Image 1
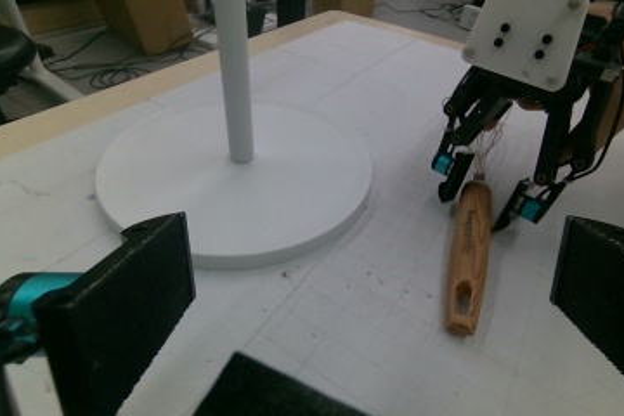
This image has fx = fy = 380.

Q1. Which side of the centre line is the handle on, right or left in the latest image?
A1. right

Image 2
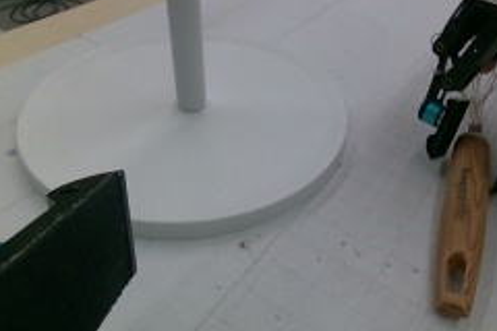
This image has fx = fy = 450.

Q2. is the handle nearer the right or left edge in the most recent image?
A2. right

